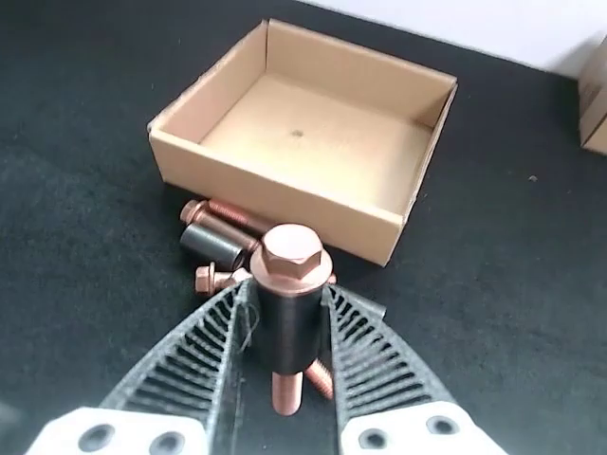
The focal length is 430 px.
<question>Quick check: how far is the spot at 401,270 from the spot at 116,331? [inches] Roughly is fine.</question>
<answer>6 inches</answer>
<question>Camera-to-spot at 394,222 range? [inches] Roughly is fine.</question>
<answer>9 inches</answer>
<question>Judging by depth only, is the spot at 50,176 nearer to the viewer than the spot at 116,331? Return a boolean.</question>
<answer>false</answer>
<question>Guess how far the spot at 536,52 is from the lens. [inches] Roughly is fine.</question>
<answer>16 inches</answer>
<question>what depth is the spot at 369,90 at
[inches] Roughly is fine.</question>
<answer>13 inches</answer>
